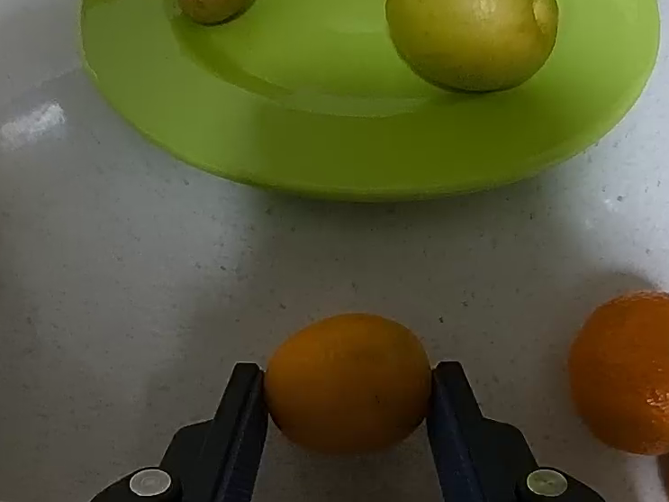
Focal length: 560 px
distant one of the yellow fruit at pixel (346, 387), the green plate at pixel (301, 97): green plate
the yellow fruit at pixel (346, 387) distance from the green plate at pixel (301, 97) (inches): 4
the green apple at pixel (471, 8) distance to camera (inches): 5
